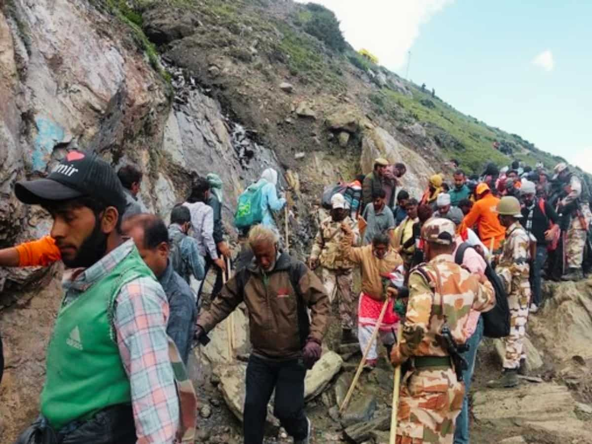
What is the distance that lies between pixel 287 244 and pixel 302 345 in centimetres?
627

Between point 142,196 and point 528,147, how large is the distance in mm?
53925

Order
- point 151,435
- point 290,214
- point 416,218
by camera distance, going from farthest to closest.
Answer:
point 290,214
point 416,218
point 151,435

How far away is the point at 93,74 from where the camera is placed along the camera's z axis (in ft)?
25.1

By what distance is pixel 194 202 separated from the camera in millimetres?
6730

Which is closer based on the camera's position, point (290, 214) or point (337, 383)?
point (337, 383)

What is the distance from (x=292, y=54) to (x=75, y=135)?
15374 millimetres

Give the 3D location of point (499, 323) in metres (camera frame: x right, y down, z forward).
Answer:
(1.96, 0.98, 4.88)

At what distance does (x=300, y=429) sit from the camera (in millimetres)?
4520

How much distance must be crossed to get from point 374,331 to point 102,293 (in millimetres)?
4911

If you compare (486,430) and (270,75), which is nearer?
(486,430)

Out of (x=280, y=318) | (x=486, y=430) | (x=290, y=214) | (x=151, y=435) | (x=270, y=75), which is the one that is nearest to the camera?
(x=151, y=435)

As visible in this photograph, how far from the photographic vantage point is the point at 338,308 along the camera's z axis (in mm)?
9289

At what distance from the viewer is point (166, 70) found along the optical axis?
514 inches

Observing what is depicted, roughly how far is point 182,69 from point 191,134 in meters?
4.13

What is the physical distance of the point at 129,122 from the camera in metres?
8.30

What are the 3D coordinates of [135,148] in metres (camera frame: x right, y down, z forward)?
(-2.67, -1.22, 8.45)

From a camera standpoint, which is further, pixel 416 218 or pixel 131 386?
pixel 416 218

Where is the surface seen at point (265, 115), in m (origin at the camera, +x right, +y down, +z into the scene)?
(-0.90, -3.15, 15.01)

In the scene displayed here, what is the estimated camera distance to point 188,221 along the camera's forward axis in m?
5.33

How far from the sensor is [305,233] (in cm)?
1240

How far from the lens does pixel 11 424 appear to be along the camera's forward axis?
4508 millimetres

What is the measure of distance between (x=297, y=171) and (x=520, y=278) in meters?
8.43
